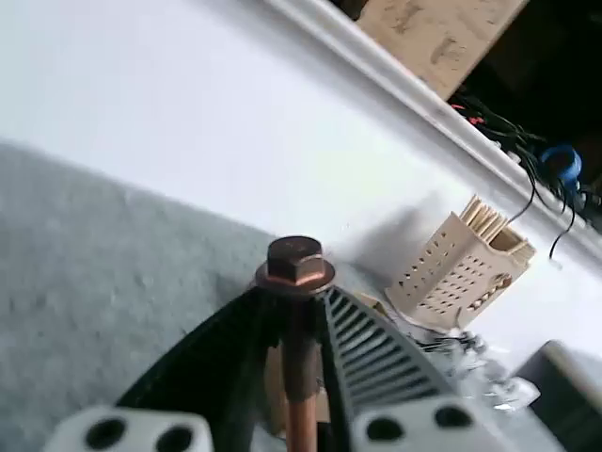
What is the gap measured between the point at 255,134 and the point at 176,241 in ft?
0.487

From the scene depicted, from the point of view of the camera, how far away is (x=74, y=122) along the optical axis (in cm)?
40.6

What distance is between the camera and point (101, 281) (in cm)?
33.9

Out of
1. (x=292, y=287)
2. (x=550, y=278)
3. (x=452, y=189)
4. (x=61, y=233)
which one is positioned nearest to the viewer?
(x=292, y=287)

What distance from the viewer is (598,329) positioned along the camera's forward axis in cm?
101.7

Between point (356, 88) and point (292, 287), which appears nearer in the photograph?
point (292, 287)

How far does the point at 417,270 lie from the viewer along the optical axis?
25.19 inches

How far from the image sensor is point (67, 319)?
286mm

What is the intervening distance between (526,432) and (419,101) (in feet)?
1.565

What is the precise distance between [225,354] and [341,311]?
0.101 ft

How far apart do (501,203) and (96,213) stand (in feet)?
1.973

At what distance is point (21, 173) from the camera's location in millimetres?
397

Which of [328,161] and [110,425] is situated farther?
[328,161]

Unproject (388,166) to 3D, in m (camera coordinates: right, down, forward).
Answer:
(0.119, -0.082, 0.578)

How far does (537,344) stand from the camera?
3.118ft

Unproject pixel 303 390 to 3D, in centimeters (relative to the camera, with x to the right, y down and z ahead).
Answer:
(0.1, 4.8, 12.4)

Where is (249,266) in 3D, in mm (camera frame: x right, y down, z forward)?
(-61, 50, 515)

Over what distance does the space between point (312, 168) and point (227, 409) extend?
463 millimetres

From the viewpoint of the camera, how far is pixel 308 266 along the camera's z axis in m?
0.116

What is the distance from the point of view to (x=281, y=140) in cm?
49.7

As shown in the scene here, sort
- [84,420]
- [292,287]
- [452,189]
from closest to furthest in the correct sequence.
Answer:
[84,420]
[292,287]
[452,189]

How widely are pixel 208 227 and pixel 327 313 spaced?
1.390 feet
